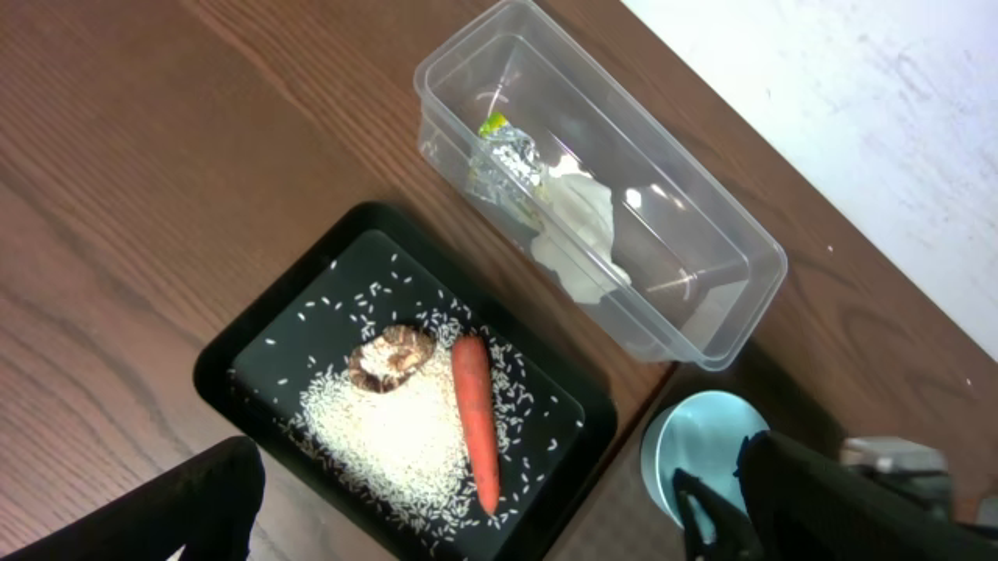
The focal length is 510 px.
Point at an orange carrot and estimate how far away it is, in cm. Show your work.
Position in the image: (470, 359)
Endpoints: (466, 336), (490, 514)
Span in pixels = sqrt((490 - 466)^2 + (514 - 336)^2) = 180 px
True span ≈ 13.6 cm
Depth = focal length * true span / span in pixels = 510 * 13.6 / 180 = 38.5 cm
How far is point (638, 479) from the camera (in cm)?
43.8
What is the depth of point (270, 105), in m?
0.426
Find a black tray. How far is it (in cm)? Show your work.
Position in the image: (265, 349)
Endpoints: (276, 282), (559, 531)
Span in pixels = sqrt((559 - 276)^2 + (531 - 282)^2) = 377 px
True span ≈ 29.3 cm
Depth = focal length * true span / span in pixels = 510 * 29.3 / 377 = 39.6 cm
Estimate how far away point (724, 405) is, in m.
0.438
